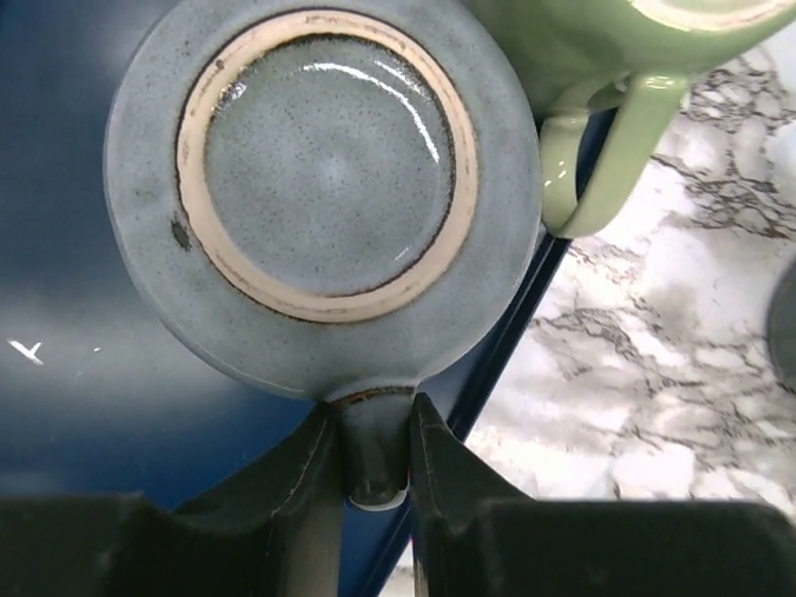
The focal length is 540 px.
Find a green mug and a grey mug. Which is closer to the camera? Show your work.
Green mug: pixel (605, 54), depth ≈ 12.0 cm
Grey mug: pixel (329, 180), depth ≈ 9.0 cm
Comparison: 9.0 < 12.0
Closer: grey mug
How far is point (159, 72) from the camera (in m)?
0.09
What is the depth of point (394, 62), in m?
0.09
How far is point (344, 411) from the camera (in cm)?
10.9
